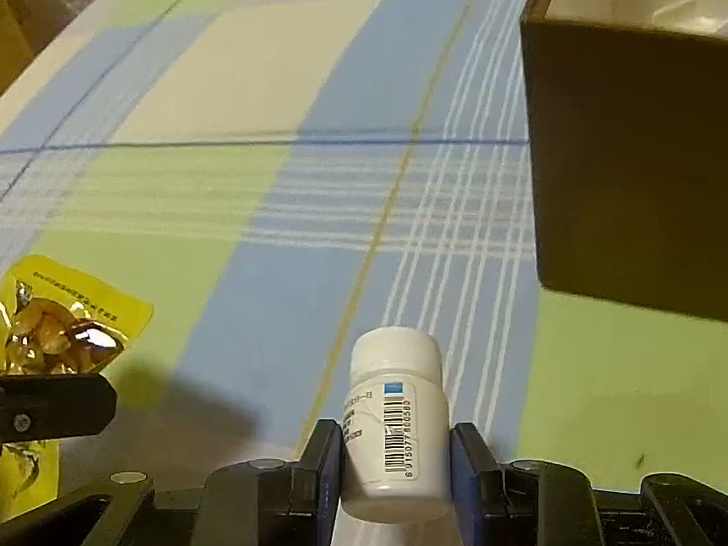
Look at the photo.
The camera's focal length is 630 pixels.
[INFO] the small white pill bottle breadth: 2.3 cm
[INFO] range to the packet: 18.8 cm
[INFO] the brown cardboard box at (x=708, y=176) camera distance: 17.5 cm
